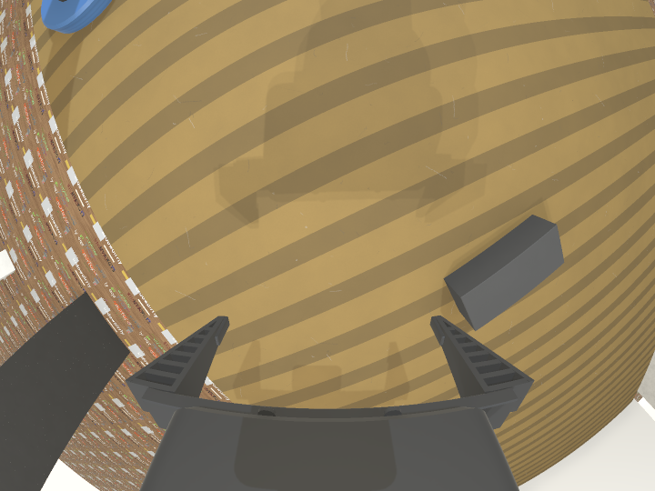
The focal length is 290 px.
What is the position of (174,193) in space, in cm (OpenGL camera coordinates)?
(-10.2, 3.5, -17.1)

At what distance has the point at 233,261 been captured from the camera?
0.189 metres

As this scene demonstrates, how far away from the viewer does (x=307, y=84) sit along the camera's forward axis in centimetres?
15.4

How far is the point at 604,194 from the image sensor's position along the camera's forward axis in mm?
182

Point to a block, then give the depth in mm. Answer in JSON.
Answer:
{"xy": [506, 271], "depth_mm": 167}

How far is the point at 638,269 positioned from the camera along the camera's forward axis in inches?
8.54

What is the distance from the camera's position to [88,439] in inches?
55.63

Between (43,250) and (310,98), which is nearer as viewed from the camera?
(310,98)

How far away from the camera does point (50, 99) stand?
0.135 m

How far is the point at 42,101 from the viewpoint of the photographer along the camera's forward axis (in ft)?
2.198

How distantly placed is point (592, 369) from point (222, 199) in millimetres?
521

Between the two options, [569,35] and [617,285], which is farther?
[617,285]

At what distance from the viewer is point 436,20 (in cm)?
13.9

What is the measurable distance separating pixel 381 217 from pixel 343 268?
0.043 meters

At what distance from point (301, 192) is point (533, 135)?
17.8 cm

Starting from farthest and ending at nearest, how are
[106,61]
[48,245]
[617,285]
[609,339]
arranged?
[48,245]
[609,339]
[617,285]
[106,61]

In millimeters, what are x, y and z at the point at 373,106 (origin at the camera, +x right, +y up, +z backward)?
(28, 85, -160)

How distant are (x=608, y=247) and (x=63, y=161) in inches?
59.65
